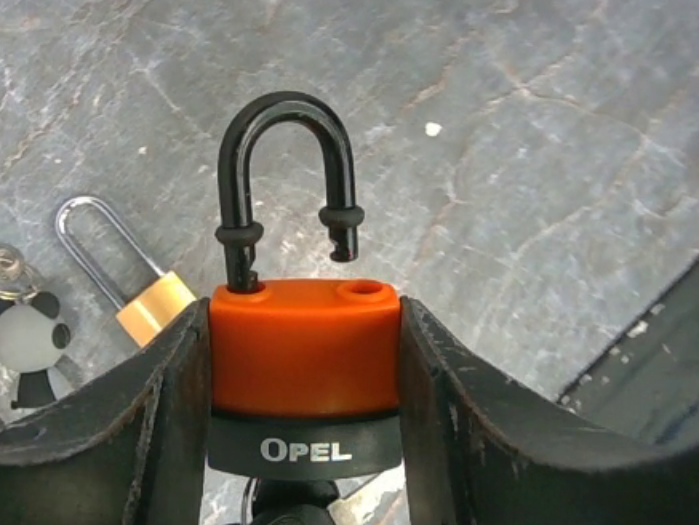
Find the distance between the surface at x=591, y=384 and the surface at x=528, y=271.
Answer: Roughly 7.0 cm.
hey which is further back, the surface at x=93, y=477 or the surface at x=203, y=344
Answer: The surface at x=203, y=344.
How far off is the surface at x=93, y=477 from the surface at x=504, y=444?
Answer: Roughly 4.3 cm.
